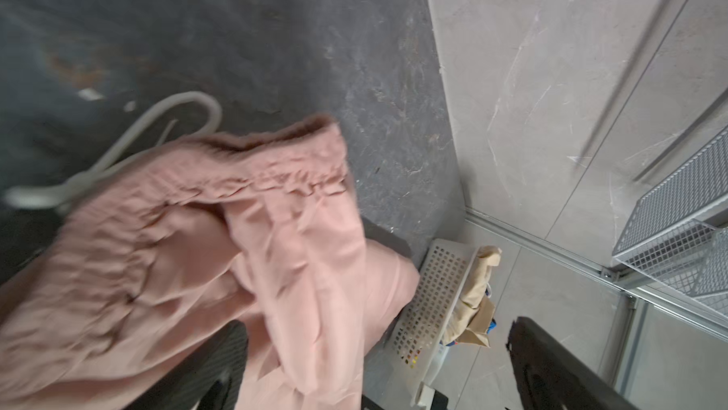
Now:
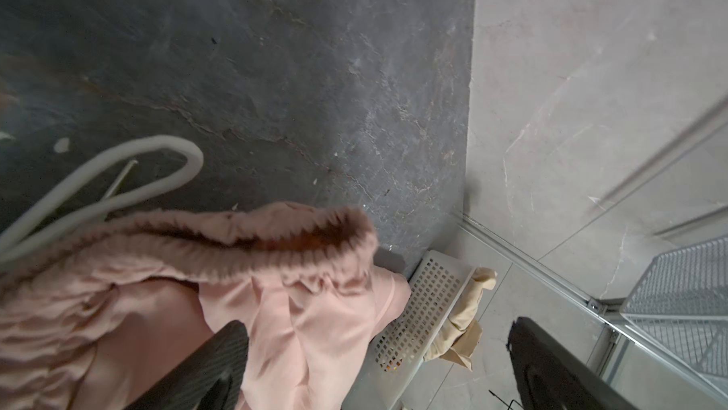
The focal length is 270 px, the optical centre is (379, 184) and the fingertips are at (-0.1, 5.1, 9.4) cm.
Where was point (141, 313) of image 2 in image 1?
[185, 231]
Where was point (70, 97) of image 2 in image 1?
[135, 72]
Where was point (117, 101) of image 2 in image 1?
[162, 76]
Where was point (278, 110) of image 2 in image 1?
[272, 87]
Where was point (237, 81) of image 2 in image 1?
[240, 63]
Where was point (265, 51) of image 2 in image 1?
[257, 41]
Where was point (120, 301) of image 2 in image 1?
[172, 216]
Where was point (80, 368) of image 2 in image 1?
[150, 256]
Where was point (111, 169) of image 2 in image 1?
[160, 123]
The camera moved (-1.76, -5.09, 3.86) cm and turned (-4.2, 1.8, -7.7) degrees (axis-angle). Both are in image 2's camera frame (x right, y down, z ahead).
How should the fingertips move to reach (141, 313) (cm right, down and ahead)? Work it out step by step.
Match in image 1: (185, 231)
Lens distortion: small
With the camera's turn undone = (185, 231) rotated by (4.2, -1.8, 7.7) degrees = (170, 184)
Shift in y = 184 - 313 = -129 px
Pixels from centre = 184 - 184 = 0 px
Depth = (focal length * move down - pixels from centre * move ahead) / shift = (270 * (-5.09) - 0 * 3.86) / (-129) = (-1374.3 - 0) / (-129) = -1374.3 / (-129) = 10.7 cm
Right of the camera ≈ -9.5 cm
Down from the camera ≈ 4.8 cm
From the fingertips = (right, down, depth) - fingertips = (-9.5, 4.8, 10.7) - (-0.1, 5.1, 9.4) = (-9.4, -0.3, 1.3) cm
Would the fingertips close on that exact spot? no
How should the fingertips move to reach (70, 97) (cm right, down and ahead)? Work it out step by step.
Match in image 1: (135, 72)
Lens distortion: small
With the camera's turn undone = (135, 72) rotated by (4.2, -1.8, 7.7) degrees = (129, 9)
Shift in y = 9 - 97 = -88 px
Pixels from centre = 9 - 184 = -175 px
Depth = (focal length * move down - pixels from centre * move ahead) / shift = (270 * (-5.09) - (-175) * 3.86) / (-88) = (-1374.3 - (-675.5)) / (-88) = -698.8 / (-88) = 7.9 cm
Right of the camera ≈ -9.1 cm
Down from the camera ≈ -2.4 cm
From the fingertips = (right, down, depth) - fingertips = (-9.1, -2.4, 7.9) - (-0.1, 5.1, 9.4) = (-9.0, -7.5, -1.5) cm
Would the fingertips close on that exact spot? no
